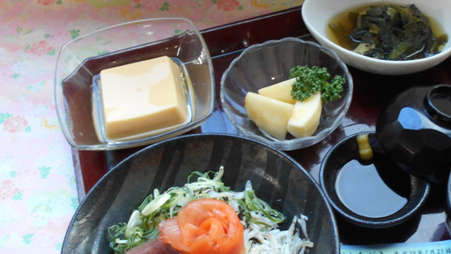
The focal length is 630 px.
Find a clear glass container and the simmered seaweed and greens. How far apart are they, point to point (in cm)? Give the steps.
Clear glass container: at (121, 53), depth ≈ 51.8 cm
Simmered seaweed and greens: at (388, 32), depth ≈ 52.8 cm
Difference in the image plane ≈ 22.0 cm
Depth difference = 52.8 - 51.8 = 1.0 cm
Distance = sqrt(difference in the image plane^2 + depth difference^2) = sqrt(22.0^2 + 1.0^2) = 22.0 cm
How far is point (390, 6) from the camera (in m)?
0.547
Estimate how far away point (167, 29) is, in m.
0.532
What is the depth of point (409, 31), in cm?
52.8
